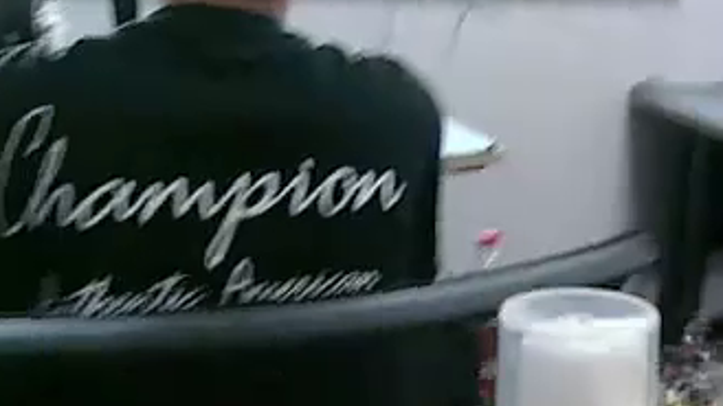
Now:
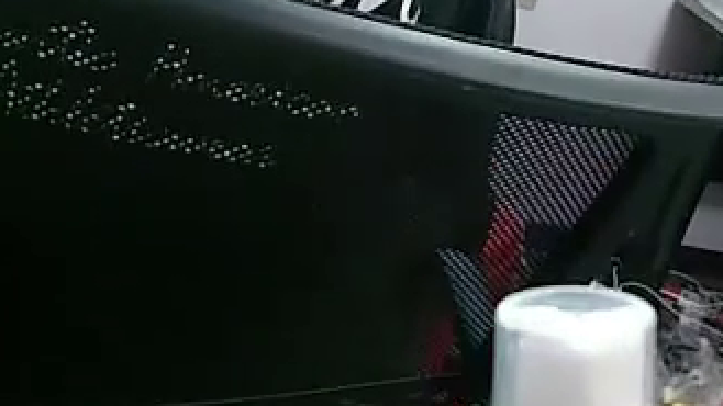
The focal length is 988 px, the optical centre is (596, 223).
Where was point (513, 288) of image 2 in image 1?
out of view
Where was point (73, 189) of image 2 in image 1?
out of view
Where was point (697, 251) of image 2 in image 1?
[720, 312]
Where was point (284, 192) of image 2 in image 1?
out of view
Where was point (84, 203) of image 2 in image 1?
out of view
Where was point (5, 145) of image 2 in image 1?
out of view
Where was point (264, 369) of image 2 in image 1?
out of view
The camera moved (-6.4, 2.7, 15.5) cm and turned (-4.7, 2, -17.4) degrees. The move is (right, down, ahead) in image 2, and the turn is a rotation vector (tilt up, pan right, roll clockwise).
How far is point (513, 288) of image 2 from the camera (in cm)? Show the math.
In image 1: out of view, so can't triangulate
Estimated depth ≈ 56.5 cm
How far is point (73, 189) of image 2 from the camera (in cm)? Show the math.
In image 1: out of view, so can't triangulate
Estimated depth ≈ 40.5 cm
